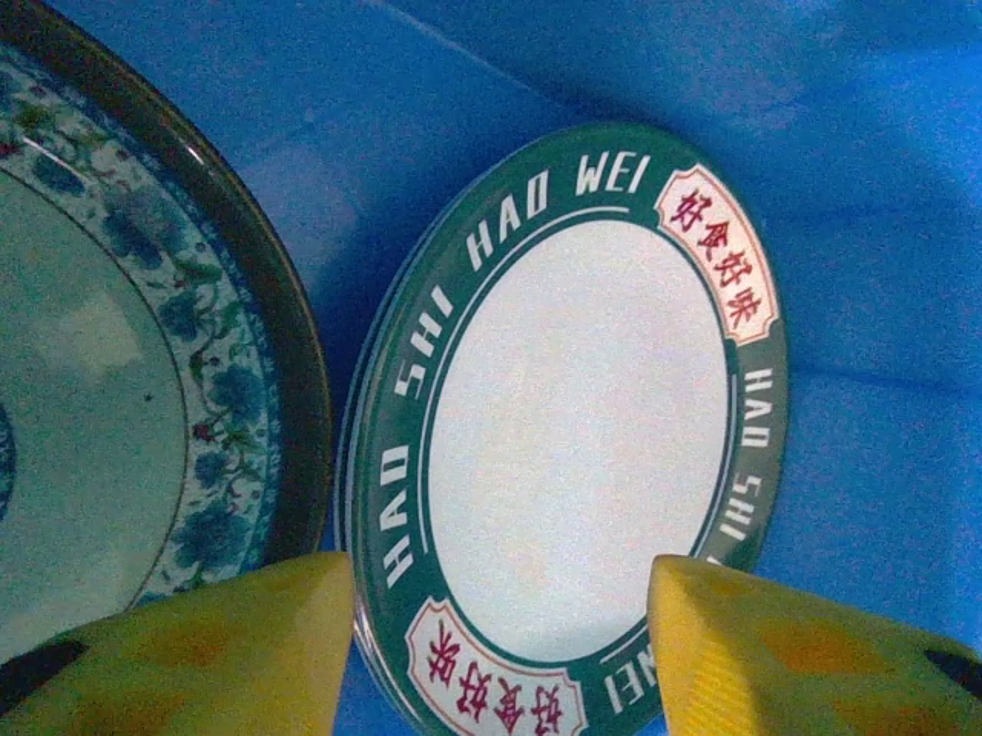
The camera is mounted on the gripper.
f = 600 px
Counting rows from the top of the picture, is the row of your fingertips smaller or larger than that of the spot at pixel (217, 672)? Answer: smaller
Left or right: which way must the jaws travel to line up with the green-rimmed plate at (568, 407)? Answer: right
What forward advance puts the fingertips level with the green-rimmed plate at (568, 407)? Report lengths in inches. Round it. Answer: roughly 3 in
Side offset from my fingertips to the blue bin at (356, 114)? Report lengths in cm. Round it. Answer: left: 3 cm
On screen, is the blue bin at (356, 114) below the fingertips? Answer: no
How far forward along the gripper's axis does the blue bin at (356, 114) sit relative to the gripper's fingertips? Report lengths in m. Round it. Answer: roughly 0.07 m
